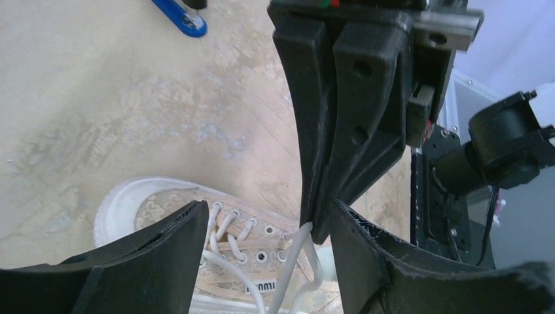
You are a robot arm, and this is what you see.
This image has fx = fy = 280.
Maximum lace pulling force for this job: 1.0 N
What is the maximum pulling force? 1.0 N
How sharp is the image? Slightly soft and grainy
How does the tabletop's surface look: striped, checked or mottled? Mottled
How far are point 231,145 and point 294,154 from each other in inches? 3.1 inches
Find which of point 231,145 and the shoe at 148,204 lies farther from the camera. point 231,145
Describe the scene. A pale shoe with white laces sits on a light, mottled tabletop. Black gripper fingers reach in from above and from the bottom edge, close to a loose lace. More black robot hardware is at the right, and part of a blue object shows at the top.
What's the distance between the shoe at 148,204 and point 118,37 in inches? 9.2 inches
